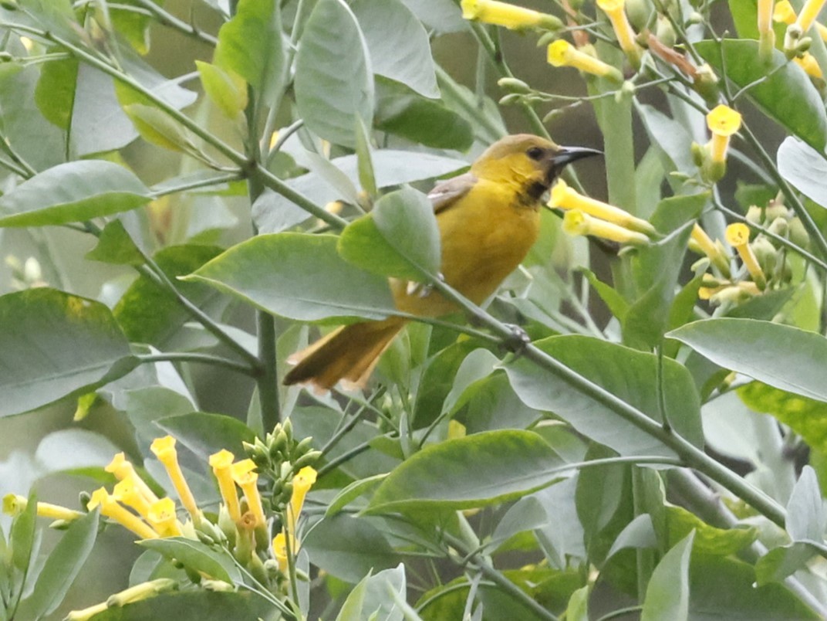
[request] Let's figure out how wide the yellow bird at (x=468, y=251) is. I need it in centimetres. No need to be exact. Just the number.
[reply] 6
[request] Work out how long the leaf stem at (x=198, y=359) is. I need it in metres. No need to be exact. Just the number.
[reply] 0.05
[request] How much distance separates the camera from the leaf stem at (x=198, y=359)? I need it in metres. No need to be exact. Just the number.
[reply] 0.71
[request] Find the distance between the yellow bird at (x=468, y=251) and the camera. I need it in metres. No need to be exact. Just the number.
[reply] 0.92
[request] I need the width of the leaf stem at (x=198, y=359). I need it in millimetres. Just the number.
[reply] 3
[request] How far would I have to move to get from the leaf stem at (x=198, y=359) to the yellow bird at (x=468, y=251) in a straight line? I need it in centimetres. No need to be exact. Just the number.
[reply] 24
